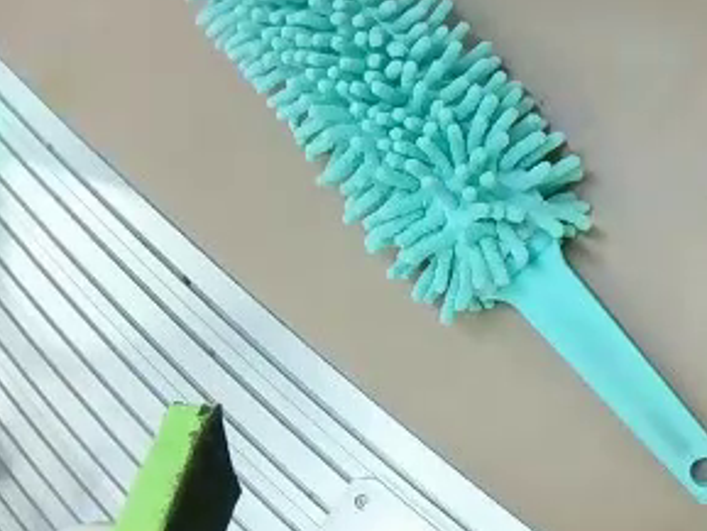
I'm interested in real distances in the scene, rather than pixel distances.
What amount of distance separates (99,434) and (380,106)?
434mm

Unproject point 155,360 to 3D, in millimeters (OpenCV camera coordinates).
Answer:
(-164, 80, 720)

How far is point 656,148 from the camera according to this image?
0.417 m

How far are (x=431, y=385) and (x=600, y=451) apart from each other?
0.311 ft

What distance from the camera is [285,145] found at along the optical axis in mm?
514

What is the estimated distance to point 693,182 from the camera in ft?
1.334

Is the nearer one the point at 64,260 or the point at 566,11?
the point at 566,11

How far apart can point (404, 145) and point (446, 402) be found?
5.30 inches

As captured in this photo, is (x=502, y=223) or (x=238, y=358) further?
(x=238, y=358)

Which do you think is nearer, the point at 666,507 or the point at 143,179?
the point at 666,507

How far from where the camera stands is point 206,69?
54.5 cm

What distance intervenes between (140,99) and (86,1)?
10.2 centimetres

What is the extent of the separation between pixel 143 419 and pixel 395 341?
0.330 metres

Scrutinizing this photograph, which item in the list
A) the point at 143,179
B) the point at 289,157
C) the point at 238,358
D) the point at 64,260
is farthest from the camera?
the point at 64,260

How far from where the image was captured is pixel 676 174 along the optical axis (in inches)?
16.18

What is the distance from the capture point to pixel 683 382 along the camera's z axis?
1.322 feet

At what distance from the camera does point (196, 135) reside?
54.4cm

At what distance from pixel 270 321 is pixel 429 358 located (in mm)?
232

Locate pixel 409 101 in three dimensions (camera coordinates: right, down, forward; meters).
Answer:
(0.029, -0.085, 0.453)

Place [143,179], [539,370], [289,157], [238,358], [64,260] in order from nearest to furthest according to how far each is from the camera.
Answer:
[539,370] → [289,157] → [143,179] → [238,358] → [64,260]

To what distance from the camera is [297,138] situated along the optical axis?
1.602 feet

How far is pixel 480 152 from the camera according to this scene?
43.5 centimetres

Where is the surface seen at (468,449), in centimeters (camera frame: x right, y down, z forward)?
(5.8, 9.5, 44.9)
